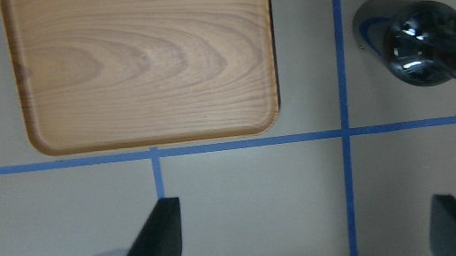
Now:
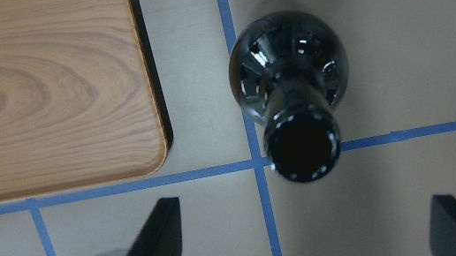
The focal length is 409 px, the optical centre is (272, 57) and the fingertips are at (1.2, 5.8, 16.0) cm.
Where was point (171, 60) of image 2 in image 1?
[287, 42]
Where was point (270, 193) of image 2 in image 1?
[352, 160]
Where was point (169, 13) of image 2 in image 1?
[292, 4]
